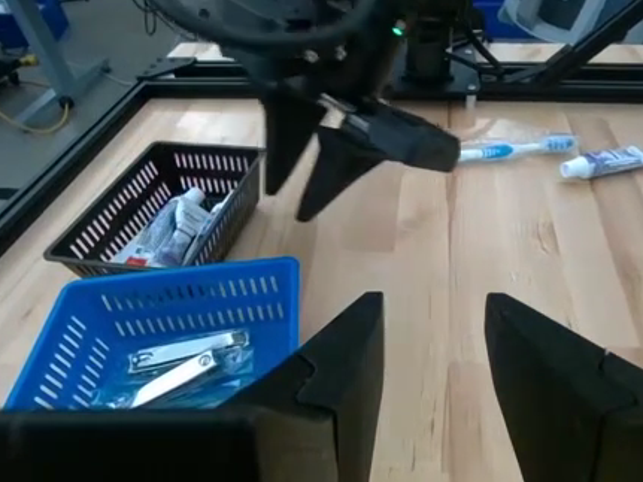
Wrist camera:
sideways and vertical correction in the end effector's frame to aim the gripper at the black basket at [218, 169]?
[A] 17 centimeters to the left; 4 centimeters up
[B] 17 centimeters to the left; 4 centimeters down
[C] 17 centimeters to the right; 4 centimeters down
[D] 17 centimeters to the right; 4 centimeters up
[B] 17 centimeters to the left; 4 centimeters down

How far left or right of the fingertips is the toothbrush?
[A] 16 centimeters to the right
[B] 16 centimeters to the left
[A] 16 centimeters to the right

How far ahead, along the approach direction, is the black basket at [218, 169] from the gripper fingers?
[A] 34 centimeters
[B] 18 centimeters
[A] 34 centimeters

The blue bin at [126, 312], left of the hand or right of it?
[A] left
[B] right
[A] left

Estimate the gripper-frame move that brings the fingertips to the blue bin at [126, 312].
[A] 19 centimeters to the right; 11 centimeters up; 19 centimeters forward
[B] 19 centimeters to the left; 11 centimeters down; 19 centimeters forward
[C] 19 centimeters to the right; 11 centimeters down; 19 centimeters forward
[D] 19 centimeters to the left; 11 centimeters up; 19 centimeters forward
[B] 19 centimeters to the left; 11 centimeters down; 19 centimeters forward

